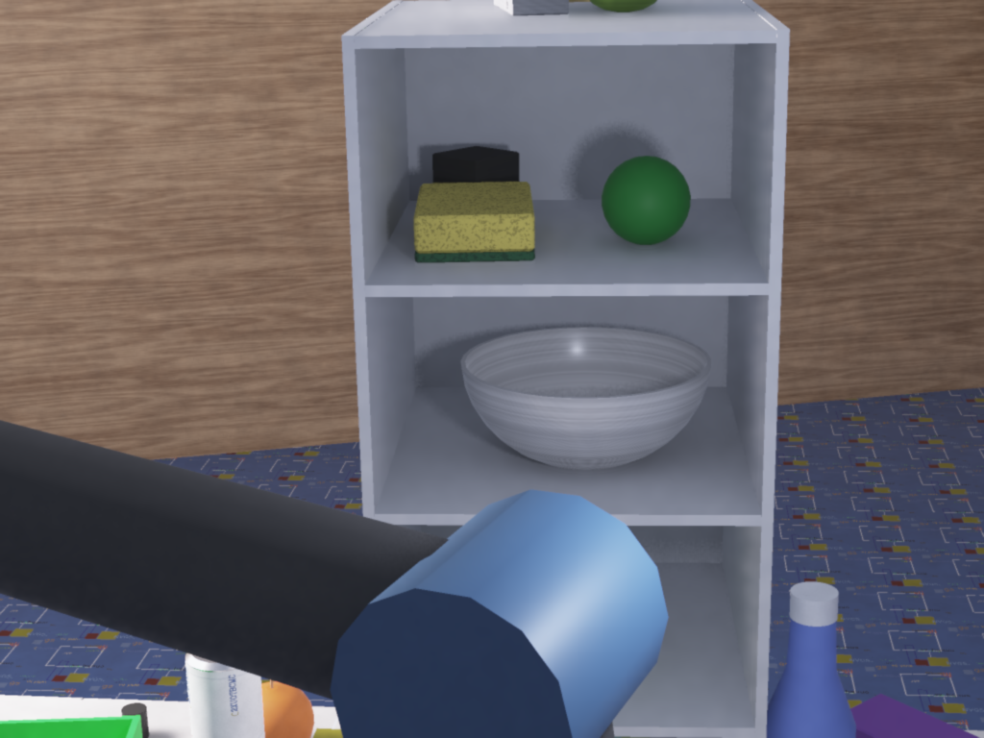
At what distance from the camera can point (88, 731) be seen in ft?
3.948

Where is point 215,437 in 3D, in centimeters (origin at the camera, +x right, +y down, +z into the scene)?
(-73.4, 18.3, 434.9)

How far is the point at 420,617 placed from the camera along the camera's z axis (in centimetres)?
47.8

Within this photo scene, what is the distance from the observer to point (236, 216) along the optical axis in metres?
4.196

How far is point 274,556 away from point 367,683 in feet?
0.188

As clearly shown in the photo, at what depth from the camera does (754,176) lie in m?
1.025

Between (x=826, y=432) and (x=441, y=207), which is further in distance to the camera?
(x=826, y=432)

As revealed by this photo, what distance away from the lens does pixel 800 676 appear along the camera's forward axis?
40.88 inches

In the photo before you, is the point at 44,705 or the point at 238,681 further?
the point at 44,705

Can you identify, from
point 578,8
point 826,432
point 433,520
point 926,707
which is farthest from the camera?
point 826,432

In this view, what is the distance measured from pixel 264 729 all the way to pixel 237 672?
11.6cm

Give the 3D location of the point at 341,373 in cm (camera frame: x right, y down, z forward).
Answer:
(-40.2, 1.2, 437.2)

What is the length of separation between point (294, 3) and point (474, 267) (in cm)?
322.8

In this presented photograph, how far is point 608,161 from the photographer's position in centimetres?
119.1

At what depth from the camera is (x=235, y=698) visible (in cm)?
117.5

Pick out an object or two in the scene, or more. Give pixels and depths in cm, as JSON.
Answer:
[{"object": "ball", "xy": [646, 200], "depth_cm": 101.7}, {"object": "bowl", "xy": [586, 374], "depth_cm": 116.2}]

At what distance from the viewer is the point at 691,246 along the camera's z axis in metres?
1.044

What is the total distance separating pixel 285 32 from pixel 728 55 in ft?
10.069
